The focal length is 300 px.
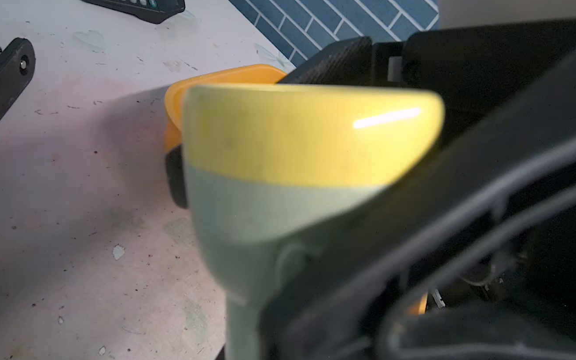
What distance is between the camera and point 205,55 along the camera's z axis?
0.50m

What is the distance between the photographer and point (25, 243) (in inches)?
9.20

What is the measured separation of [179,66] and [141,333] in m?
0.35

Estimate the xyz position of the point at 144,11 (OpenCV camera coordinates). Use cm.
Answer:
(-21.8, -24.0, 45.3)

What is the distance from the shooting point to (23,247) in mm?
232

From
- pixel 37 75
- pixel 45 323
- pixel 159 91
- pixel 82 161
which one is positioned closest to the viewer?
pixel 45 323

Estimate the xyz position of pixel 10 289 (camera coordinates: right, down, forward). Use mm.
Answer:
(-193, 71, 215)

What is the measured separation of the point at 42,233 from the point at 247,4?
0.67 metres

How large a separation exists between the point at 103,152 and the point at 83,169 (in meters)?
0.03

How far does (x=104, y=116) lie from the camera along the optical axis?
0.33m

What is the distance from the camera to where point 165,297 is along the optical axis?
26.2cm

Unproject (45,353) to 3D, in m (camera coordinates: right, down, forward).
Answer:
(-0.162, 0.108, 0.206)

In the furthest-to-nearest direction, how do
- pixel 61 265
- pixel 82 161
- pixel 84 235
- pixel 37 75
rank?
1. pixel 37 75
2. pixel 82 161
3. pixel 84 235
4. pixel 61 265

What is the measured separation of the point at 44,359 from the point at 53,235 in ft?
0.28

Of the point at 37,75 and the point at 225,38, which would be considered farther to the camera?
the point at 225,38

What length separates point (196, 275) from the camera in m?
0.29

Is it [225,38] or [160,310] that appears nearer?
[160,310]

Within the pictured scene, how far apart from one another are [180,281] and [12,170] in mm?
165

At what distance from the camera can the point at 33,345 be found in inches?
8.09

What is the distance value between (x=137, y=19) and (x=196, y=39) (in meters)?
0.09

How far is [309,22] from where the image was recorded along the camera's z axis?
2.249ft

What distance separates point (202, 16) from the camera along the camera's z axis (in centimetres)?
57.5

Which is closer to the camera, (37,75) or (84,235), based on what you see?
(84,235)
